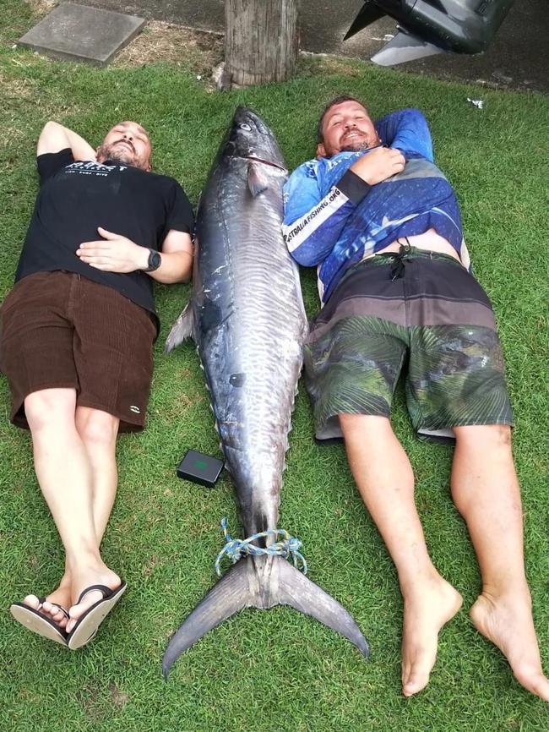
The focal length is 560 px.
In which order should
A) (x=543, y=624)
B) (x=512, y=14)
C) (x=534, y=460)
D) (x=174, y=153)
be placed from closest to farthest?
1. (x=543, y=624)
2. (x=534, y=460)
3. (x=174, y=153)
4. (x=512, y=14)

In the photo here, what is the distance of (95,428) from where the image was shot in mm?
2404

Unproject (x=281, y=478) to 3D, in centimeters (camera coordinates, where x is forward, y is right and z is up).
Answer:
(236, 3, -47)

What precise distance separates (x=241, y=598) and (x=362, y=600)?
0.46m

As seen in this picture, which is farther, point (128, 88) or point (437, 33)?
point (128, 88)

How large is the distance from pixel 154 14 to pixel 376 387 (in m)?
4.85

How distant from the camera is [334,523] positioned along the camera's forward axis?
233cm

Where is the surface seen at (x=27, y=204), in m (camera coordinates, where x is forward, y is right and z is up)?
(3.55, -1.56, 1.01)

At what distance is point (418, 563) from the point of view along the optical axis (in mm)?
2053

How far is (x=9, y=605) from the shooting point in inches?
83.7

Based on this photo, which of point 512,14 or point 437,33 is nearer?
point 437,33

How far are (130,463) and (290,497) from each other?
73 centimetres

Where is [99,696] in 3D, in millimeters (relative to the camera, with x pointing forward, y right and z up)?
(1953, -608, -1144)

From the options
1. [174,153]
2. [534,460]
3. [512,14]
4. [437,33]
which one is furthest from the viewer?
[512,14]

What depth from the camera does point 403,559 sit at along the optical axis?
2068 millimetres

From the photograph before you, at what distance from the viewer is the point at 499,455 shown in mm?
2232

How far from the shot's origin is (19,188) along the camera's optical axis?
3646 mm

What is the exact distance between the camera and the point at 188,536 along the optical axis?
2.31 m

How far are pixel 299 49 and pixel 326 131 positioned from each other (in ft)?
6.52

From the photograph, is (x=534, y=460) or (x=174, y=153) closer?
(x=534, y=460)

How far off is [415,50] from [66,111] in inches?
102

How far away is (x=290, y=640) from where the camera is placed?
2.04 m

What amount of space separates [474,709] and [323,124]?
314cm
